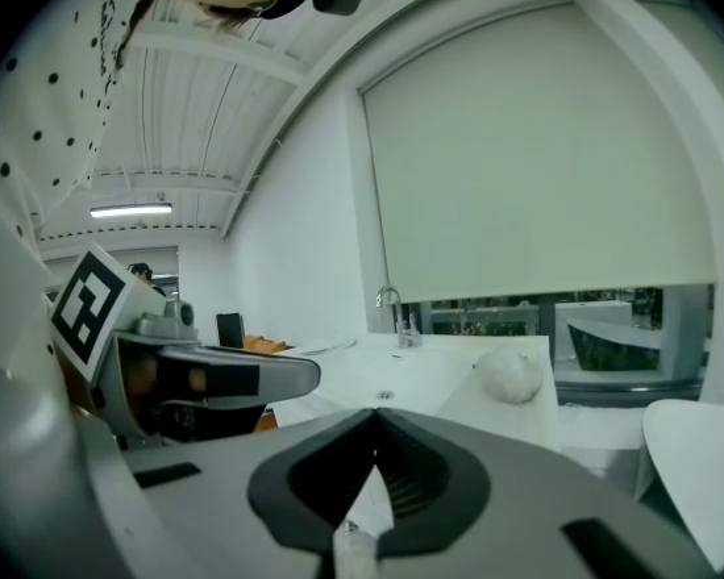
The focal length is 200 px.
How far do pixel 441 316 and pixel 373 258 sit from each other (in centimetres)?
63.4

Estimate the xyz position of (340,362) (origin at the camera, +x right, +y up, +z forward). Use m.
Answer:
(-0.091, -0.296, 0.774)

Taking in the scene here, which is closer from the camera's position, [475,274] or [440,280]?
[475,274]

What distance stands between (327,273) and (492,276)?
35.96 inches

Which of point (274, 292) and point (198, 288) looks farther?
point (198, 288)

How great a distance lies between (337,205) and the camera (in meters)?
1.137

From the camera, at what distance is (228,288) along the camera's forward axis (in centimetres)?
348.5

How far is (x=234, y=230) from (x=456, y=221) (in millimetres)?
3559

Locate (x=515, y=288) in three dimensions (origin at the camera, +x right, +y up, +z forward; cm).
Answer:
(60.8, 1.3, 66.3)

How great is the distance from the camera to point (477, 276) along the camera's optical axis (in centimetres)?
77.7

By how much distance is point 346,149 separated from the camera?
3.490 ft

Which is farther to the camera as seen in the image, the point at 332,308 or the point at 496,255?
the point at 332,308

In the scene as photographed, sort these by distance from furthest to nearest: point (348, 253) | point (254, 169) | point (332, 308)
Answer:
point (254, 169), point (332, 308), point (348, 253)

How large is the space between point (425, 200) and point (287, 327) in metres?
1.472

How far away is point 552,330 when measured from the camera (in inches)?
23.16

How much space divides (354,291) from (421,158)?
790mm

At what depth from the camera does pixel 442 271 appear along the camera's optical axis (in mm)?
891

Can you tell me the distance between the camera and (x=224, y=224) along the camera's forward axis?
10.616ft

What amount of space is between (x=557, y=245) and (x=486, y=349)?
485 millimetres

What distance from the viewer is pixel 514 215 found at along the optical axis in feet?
2.118

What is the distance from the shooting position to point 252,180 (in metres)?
2.335

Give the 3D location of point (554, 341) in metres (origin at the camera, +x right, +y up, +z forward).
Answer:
(0.779, -0.197, 0.579)

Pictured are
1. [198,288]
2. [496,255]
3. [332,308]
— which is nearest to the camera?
[496,255]
